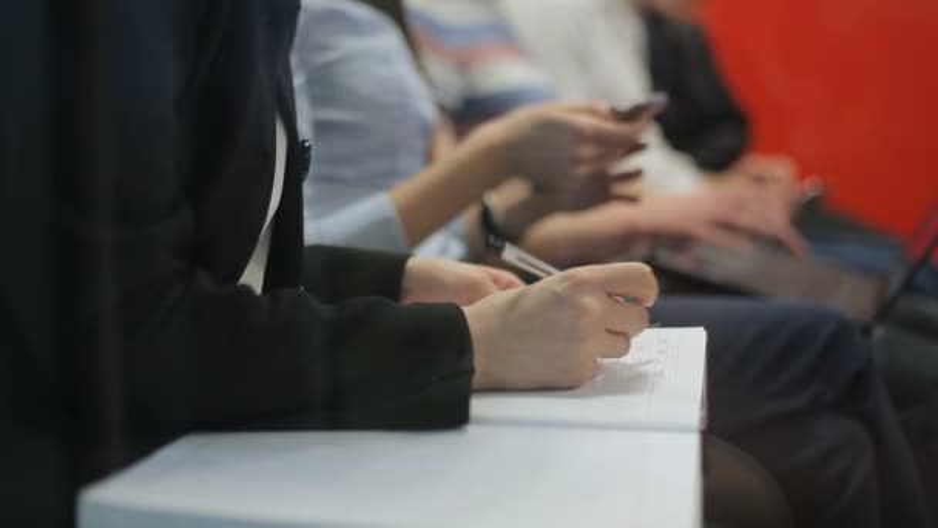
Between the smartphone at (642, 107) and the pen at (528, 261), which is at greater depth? The smartphone is the farther one.
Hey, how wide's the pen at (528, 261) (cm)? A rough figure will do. Just about 1 centimeter.
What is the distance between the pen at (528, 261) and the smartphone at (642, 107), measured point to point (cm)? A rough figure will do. Estimated: 24 centimeters.
